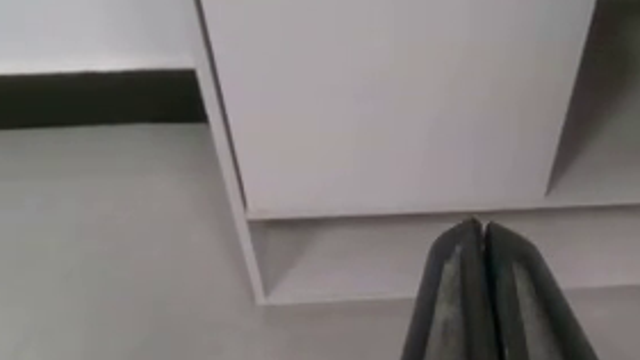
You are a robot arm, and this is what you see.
Question: Give the depth of the spot at (390,329) relative to the camera. In millimeters, please. A rough figure will do.
Answer: 639 millimetres.

Question: Give an estimate of the distance between the spot at (636,33) and the spot at (347,336). In millimeters, please. A rough figure will do.
Answer: 391 millimetres.

Question: What is the direct line distance between the spot at (390,329) and the spot at (69,117) (millimeters)? A rough figure will do.
Answer: 406 millimetres.

Question: I'd like the distance from the camera to the spot at (347,336). In millimeters, please. A rough figure will do.
Answer: 638 millimetres.

Question: What distance separates the spot at (636,33) from the camera (millimeters)? A rough figure will do.
Answer: 690 millimetres.

